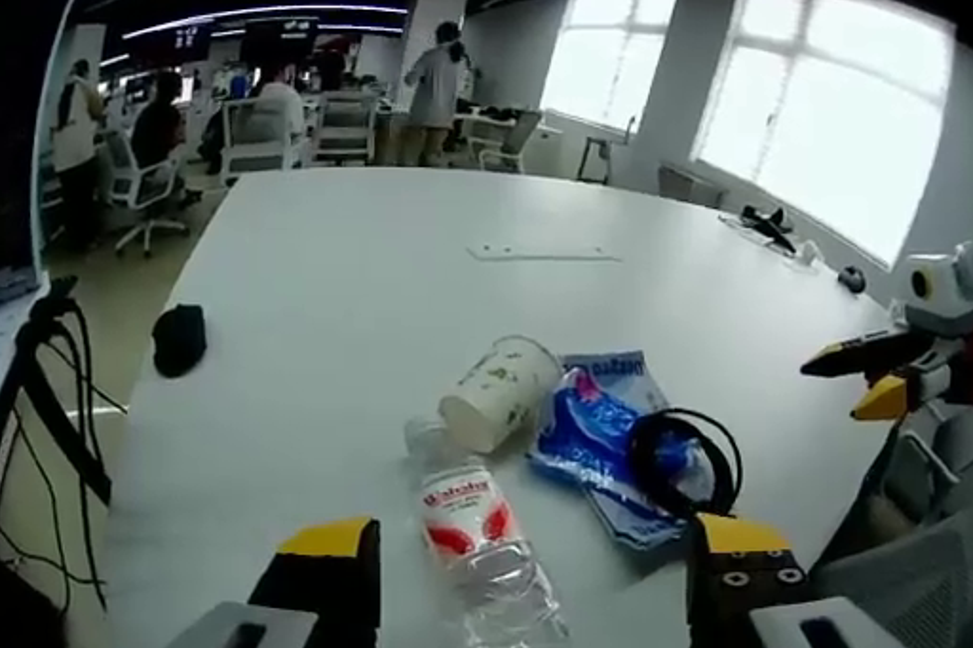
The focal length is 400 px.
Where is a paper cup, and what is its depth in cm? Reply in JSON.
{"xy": [515, 373], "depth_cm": 29.4}
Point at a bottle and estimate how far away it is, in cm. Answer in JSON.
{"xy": [515, 629], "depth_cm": 19.0}
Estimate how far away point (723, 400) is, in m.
0.433
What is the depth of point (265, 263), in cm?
44.7
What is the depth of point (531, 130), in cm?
280.4
